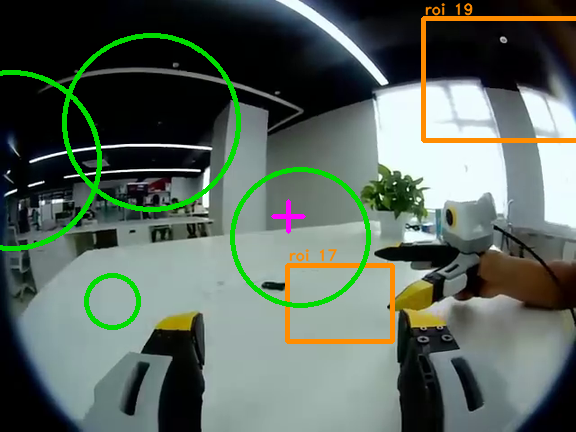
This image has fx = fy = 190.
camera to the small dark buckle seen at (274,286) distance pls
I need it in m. 0.32 m
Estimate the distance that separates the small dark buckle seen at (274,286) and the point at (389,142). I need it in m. 2.59 m
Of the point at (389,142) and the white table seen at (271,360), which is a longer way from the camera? The point at (389,142)
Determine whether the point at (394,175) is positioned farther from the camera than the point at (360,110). No
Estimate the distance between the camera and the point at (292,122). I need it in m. 3.32 m
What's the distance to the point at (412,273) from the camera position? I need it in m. 0.36 m
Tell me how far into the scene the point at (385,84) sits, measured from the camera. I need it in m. 1.90 m
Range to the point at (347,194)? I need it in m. 2.64 m
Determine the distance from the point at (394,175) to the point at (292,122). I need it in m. 3.06 m
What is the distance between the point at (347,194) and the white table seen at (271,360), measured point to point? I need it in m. 2.67 m
